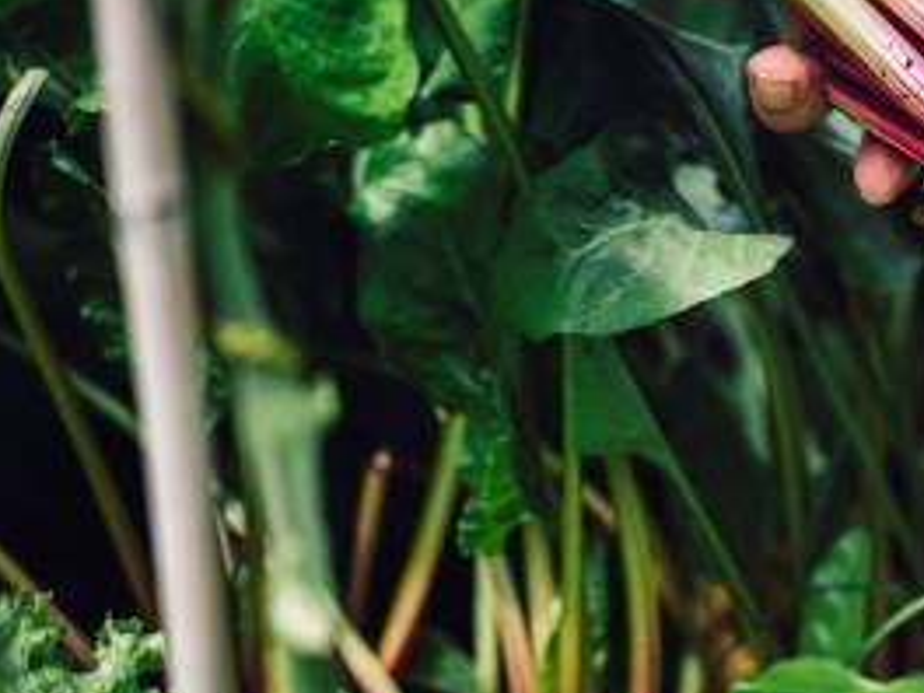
**Question:** Let's figure out how wide the plant stem @ [47, 344] is. I need it in metres.
**Answer:** 0.007 meters

**Question:** Say the depth of the plant stem @ [47, 344].
A: 1.303 meters B: 0.712 meters C: 2.384 meters
**Answer:** B: 0.712 meters

**Question:** If I'm looking through this camera, how far away is the green stalk @ [299, 589]?
A: 0.769 meters B: 0.518 meters
**Answer:** B: 0.518 meters

